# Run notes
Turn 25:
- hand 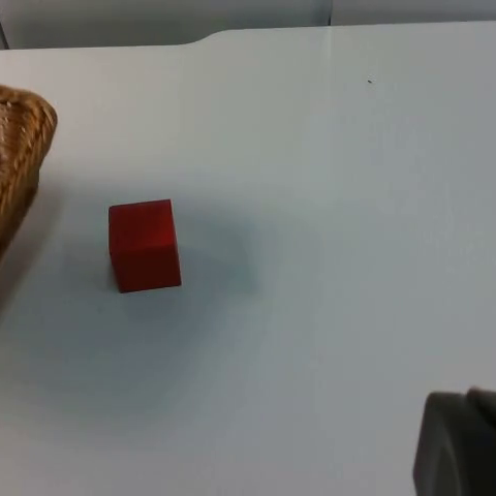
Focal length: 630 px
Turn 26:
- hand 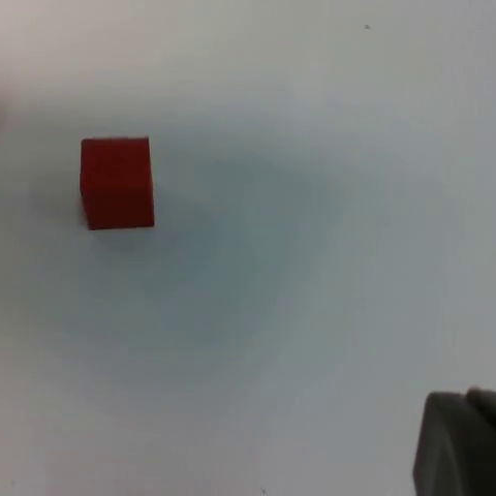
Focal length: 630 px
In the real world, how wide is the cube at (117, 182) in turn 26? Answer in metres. 0.049
